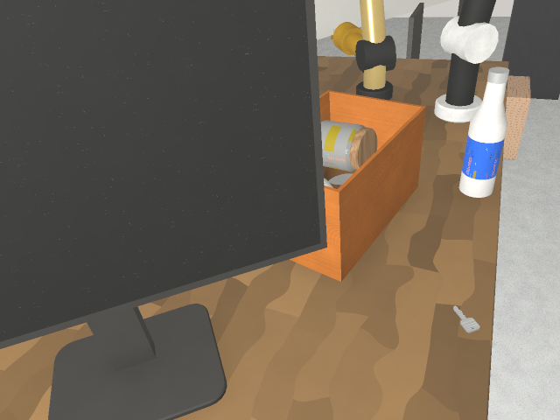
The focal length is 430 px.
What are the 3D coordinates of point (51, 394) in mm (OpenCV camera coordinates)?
(-296, 239, 562)

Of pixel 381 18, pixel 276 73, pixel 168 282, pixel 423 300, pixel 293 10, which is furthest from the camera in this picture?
pixel 381 18

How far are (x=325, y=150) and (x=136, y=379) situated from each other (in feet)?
1.504

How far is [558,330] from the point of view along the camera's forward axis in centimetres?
146.0

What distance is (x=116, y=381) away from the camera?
566 millimetres

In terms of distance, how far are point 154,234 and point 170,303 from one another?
24.6cm

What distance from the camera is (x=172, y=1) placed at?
0.353m

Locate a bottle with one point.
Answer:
(486,138)

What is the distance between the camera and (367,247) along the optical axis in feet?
2.385

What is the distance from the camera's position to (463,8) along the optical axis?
95.1 centimetres

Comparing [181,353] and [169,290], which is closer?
[169,290]

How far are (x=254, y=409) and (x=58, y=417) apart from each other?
0.794 ft

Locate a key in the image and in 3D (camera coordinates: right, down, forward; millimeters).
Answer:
(466, 321), at (255, 152, 593)

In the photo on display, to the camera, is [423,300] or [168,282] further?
[423,300]

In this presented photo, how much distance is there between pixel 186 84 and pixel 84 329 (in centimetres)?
44.7

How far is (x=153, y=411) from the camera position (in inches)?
20.75

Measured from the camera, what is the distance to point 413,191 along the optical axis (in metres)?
0.846

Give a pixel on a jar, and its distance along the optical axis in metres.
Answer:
(346, 144), 0.726 metres

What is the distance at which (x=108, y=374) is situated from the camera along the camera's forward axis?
575 mm

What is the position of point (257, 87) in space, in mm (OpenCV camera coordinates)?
(-21, -118, 416)
